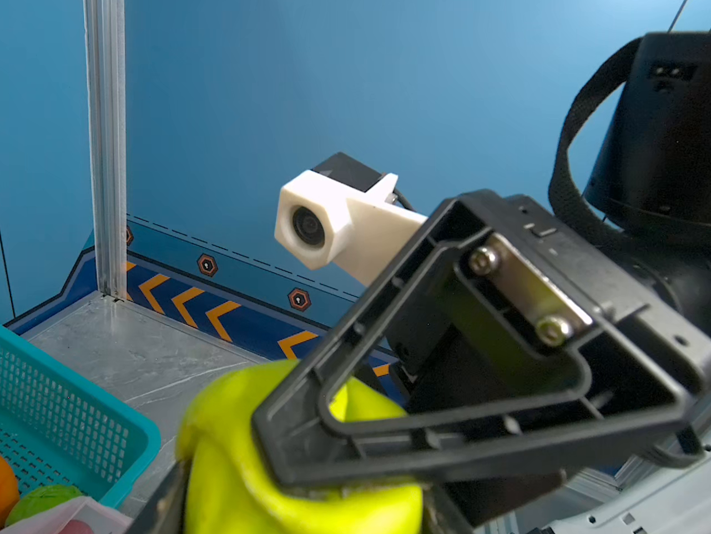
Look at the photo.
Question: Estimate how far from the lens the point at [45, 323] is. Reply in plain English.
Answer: Around 0.599 meters.

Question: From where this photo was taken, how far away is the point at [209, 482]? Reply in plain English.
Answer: It's about 0.071 meters away.

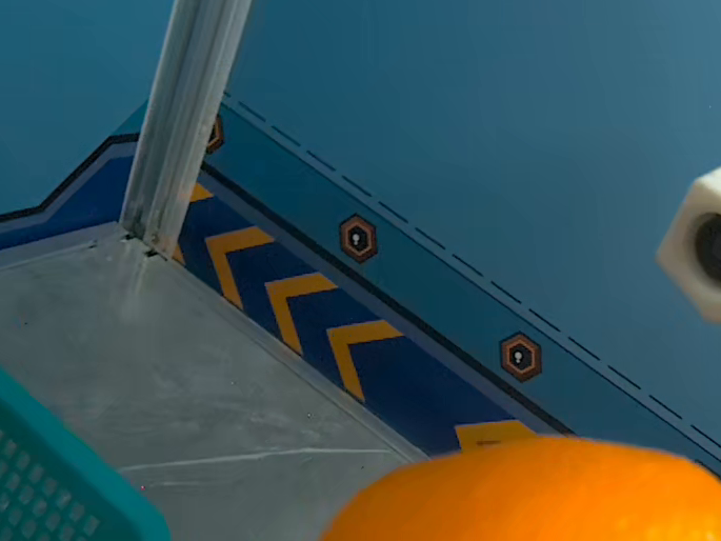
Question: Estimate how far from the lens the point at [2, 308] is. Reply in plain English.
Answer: Around 0.675 meters.

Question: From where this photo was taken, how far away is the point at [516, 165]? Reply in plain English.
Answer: It's about 0.618 meters away.

